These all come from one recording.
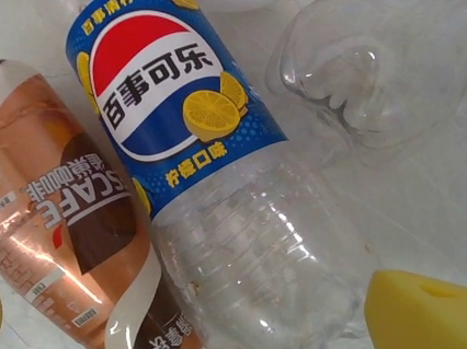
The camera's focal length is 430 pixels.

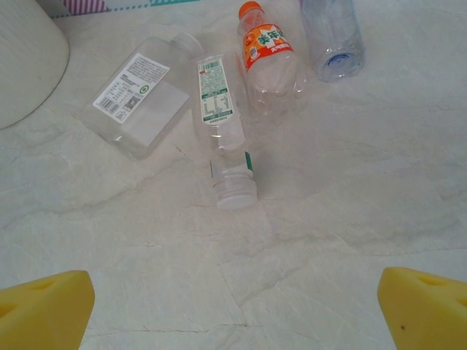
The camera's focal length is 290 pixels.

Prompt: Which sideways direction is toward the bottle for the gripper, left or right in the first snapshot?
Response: Left

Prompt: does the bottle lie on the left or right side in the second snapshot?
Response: Right

